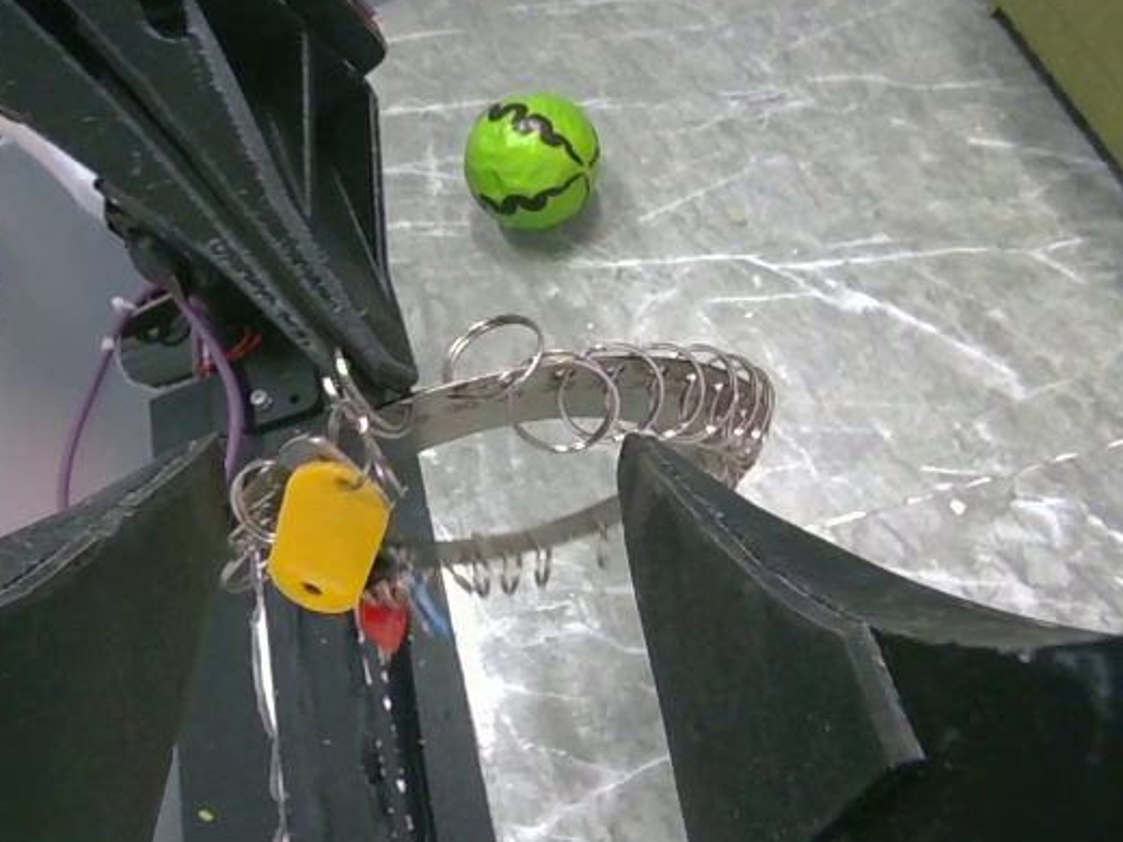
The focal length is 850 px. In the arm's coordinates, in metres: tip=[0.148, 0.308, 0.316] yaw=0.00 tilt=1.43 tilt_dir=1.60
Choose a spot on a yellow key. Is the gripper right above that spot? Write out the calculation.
Yellow key: at (335, 514)
Where the gripper would land: (606, 711)
Offset right in the image: about -0.028 m
Offset up in the image: about 0.002 m
Image right, in the arm's axes = (cos(yaw), sin(yaw)) = (cos(0.00), sin(0.00)) = (1.000, 0.000)
Image up, in the arm's axes = (-sin(yaw), cos(yaw)) = (0.000, 1.000)
Move = offset right * image right + offset up * image up = -0.028 * (1.000, 0.000) + 0.002 * (0.000, 1.000) = (-0.028, 0.002) m
Target = tip + move = (0.148, 0.308) + (-0.028, 0.002) = (0.120, 0.310) m
Distance to move = sqrt((-0.028)^2 + 0.002^2) = 0.028 m
Lined up (within 0.02 m)? 0.028 >= 0.02, so no
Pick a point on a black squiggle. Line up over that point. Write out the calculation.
Black squiggle: at (512, 201)
Where the gripper would land: (606, 711)
Offset right in the image: about -0.024 m
Offset up in the image: about 0.273 m
Image right, in the arm's axes = (cos(yaw), sin(yaw)) = (cos(0.00), sin(0.00)) = (1.000, 0.000)
Image up, in the arm's axes = (-sin(yaw), cos(yaw)) = (0.000, 1.000)
Move = offset right * image right + offset up * image up = -0.024 * (1.000, 0.000) + 0.273 * (0.000, 1.000) = (-0.024, 0.273) m
Target = tip + move = (0.148, 0.308) + (-0.024, 0.273) = (0.124, 0.581) m
Distance to move = sqrt((-0.024)^2 + 0.273^2) = 0.274 m
Lined up already (within 0.02 m)? 0.274 >= 0.02, so no
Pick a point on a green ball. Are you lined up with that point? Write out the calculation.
Green ball: at (532, 152)
Where the gripper would land: (606, 711)
Offset right in the image: about -0.008 m
Offset up in the image: about 0.287 m
Image right, in the arm's axes = (cos(yaw), sin(yaw)) = (cos(0.00), sin(0.00)) = (1.000, 0.000)
Image up, in the arm's axes = (-sin(yaw), cos(yaw)) = (0.000, 1.000)
Move = offset right * image right + offset up * image up = -0.008 * (1.000, 0.000) + 0.287 * (0.000, 1.000) = (-0.008, 0.287) m
Target = tip + move = (0.148, 0.308) + (-0.008, 0.287) = (0.140, 0.595) m
Distance to move = sqrt((-0.008)^2 + 0.287^2) = 0.287 m
Lined up (within 0.02 m)? 0.287 >= 0.02, so no
